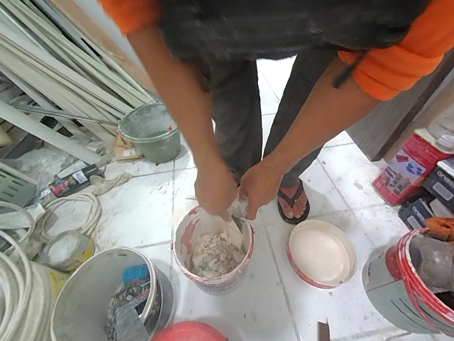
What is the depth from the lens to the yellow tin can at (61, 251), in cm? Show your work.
Edge pixels: (34, 260), (95, 244)
Physical size across the view ~ 18.4 cm
Apparent size = sqrt((95 - 34)**2 + (260 - 244)**2) = 63 px
Focal length ~ 190 px
Distance from the camera = focal length * physical size / apparent size = 190 * 18.4 / 63 = 55.5 cm
